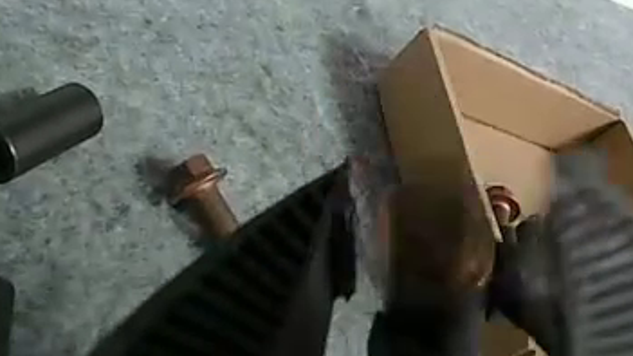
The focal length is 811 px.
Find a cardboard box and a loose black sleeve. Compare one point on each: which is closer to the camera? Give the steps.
Cardboard box: pixel (433, 109), depth ≈ 33.7 cm
Loose black sleeve: pixel (36, 128), depth ≈ 22.1 cm
Depths: 22.1 < 33.7
Answer: loose black sleeve
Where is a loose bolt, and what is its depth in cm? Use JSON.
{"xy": [202, 190], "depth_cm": 25.2}
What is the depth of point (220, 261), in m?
0.108
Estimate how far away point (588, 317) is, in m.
0.092
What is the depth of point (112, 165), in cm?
24.8
